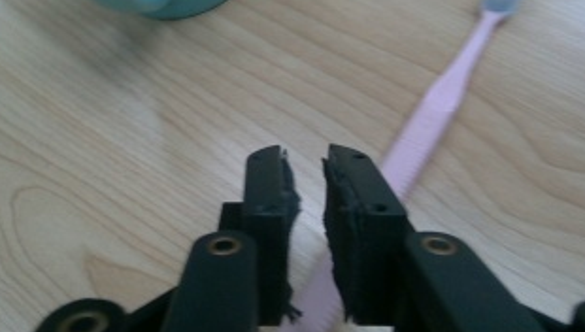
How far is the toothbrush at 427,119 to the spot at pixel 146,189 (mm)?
Approximately 106 mm
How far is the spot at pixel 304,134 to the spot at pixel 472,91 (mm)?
Approximately 66 mm
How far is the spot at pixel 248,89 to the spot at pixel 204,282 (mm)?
Approximately 114 mm
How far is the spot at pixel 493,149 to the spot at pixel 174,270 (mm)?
Approximately 117 mm
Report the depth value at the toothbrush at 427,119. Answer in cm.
Approximately 15.4 cm
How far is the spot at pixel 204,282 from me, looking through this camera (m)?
Approximately 0.061 m
